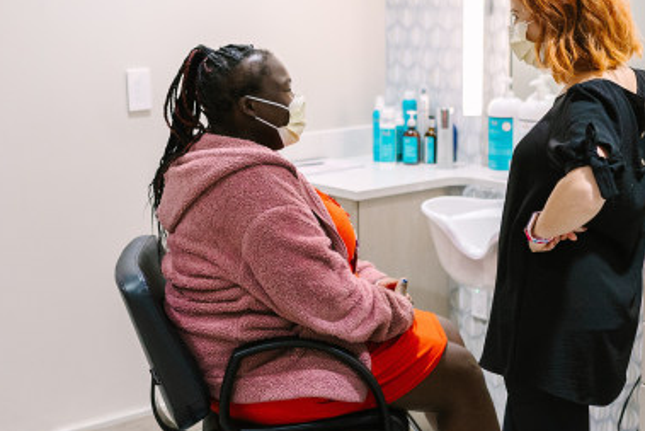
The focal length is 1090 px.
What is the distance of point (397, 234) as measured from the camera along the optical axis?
290 centimetres

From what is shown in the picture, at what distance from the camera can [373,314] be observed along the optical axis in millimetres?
1865

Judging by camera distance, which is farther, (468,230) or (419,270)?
(419,270)

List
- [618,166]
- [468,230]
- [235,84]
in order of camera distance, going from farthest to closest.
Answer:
[468,230], [235,84], [618,166]

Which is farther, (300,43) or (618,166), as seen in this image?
(300,43)

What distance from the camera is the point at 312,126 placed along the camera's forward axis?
3257 millimetres

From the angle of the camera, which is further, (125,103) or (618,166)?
(125,103)

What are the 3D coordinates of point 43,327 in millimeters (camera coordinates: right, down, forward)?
(-714, 286, 2857)

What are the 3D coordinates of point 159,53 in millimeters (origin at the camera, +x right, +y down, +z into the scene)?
(-436, -433, 2931)

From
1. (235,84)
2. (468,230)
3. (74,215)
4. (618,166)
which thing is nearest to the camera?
(618,166)

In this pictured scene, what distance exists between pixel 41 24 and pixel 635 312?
1650 mm

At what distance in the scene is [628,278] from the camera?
178 centimetres

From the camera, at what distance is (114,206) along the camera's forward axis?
293cm

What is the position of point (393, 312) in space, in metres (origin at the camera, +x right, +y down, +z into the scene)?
(0.13, 0.17, 1.92)

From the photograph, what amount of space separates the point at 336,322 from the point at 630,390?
3.94 ft

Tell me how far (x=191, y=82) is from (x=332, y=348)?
0.56 meters

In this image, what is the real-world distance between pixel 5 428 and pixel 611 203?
1777 millimetres

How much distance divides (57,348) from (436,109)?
127cm

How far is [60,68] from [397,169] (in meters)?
0.96

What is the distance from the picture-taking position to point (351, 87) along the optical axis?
10.9 ft

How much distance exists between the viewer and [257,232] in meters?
1.80

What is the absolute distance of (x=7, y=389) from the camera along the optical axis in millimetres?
2822

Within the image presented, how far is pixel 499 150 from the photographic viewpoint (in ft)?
9.76
